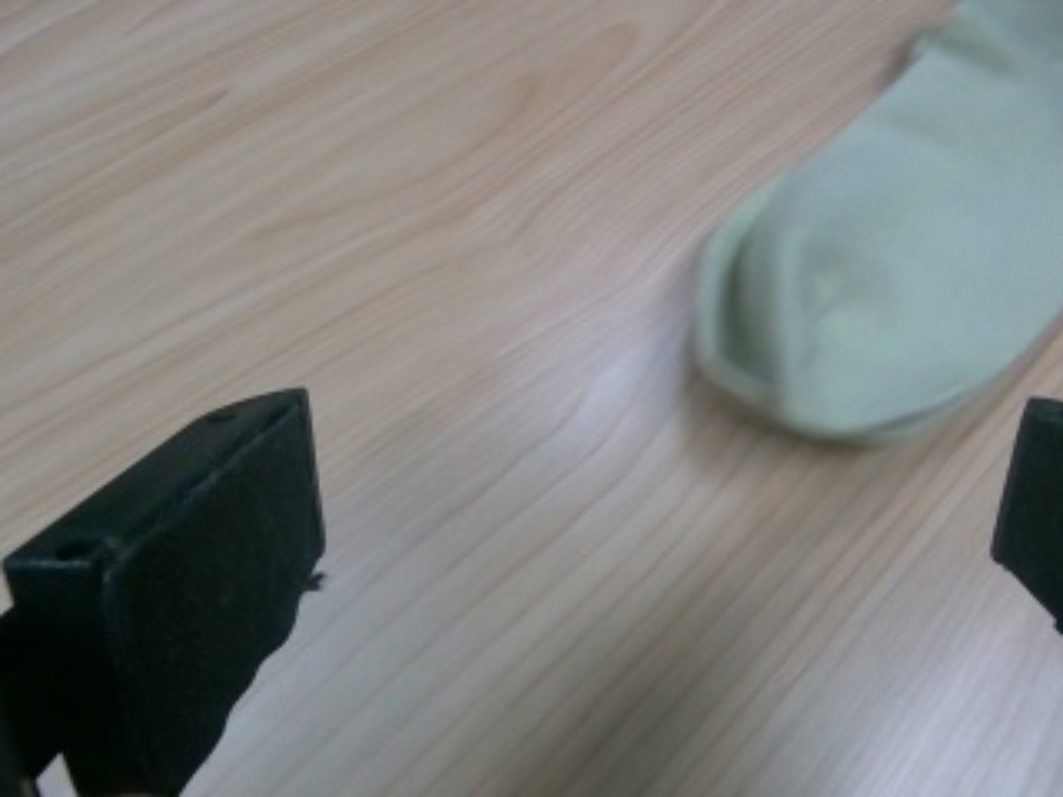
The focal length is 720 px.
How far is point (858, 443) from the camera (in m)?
0.168
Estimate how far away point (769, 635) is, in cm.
14.6
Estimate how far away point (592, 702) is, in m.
0.139
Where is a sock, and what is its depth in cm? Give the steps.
Position in the image: (951, 234)
Edges: (867, 108), (1038, 333)
Size in pixels = sqrt((1038 - 867)**2 + (333 - 108)**2) = 283 px
True size ~ 8.3 cm
Distance from the camera = focal length * true size / size in pixels = 720 * 8.3 / 283 = 21.1 cm
